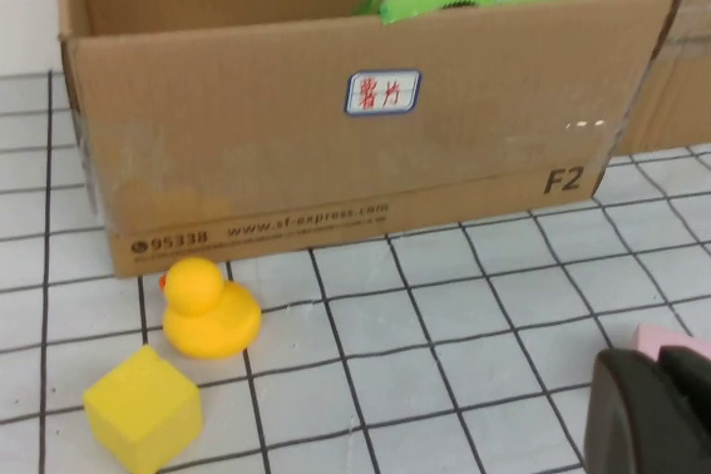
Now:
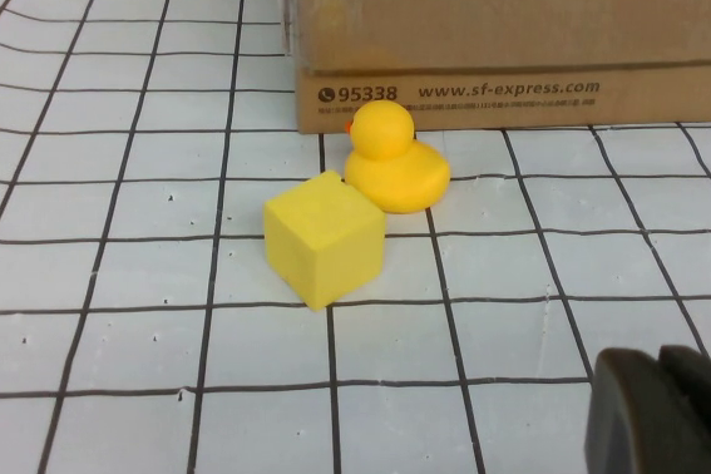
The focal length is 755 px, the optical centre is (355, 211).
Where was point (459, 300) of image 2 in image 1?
[275, 446]
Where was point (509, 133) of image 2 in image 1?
[316, 252]
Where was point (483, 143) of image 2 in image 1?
[292, 267]
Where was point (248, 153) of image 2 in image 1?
[68, 310]
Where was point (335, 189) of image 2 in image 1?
[150, 368]
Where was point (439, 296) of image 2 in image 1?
[257, 445]
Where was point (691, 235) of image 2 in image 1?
[470, 342]
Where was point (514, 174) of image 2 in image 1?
[321, 298]
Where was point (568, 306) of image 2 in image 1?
[368, 436]
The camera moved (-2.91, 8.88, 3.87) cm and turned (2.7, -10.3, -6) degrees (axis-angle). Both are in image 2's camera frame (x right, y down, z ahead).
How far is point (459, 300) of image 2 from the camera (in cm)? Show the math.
Match in image 1: (275, 446)
Lens distortion: small
Corrected for the turn = (275, 446) rotated by (-2.7, 10.3, 6) degrees = (384, 481)
Shift in y = 481 − 300 = 181 px
Pixels from centre = 481 − 211 = 270 px
Depth = (focal length × move down − pixels from centre × move ahead) / shift = (755 × 8.88 − 270 × 3.87) / 181 = (6704.4 − 1044.9) / 181 = 5659.5 / 181 = 31.3 cm
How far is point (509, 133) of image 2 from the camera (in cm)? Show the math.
Match in image 1: (316, 252)
Lens distortion: small
Corrected for the turn = (316, 252) rotated by (-2.7, 10.3, 6) degrees = (446, 291)
Shift in y = 291 − 133 = 158 px
Pixels from centre = 291 − 211 = 80 px
Depth = (focal length × move down − pixels from centre × move ahead) / shift = (755 × 8.88 − 80 × 3.87) / 158 = (6704.4 − 309.6) / 158 = 6394.8 / 158 = 40.5 cm
